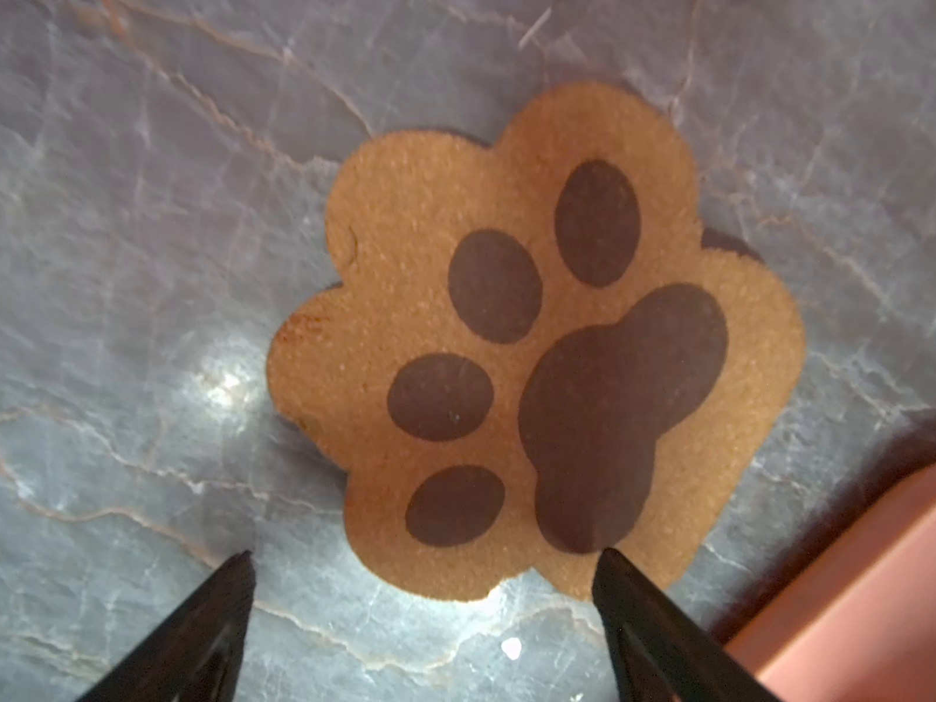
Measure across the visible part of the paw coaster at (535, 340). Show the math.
True span ≈ 10.8 cm
Opposite edges: (335, 463), (727, 251)
Span in pixels = √((727 - 335)² + (463 - 251)²) = 446 px
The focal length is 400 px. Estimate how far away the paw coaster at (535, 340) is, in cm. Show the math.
Distance from the camera = focal length · true span / span in pixels = 400 · 10.8 / 446 = 9.7 cm
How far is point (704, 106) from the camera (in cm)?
9.2
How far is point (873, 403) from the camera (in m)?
0.109
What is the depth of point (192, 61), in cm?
8.2
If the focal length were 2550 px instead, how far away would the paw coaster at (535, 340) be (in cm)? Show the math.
Distance from the camera = focal length · true span / span in pixels = 2550 · 10.8 / 446 = 61.7 cm
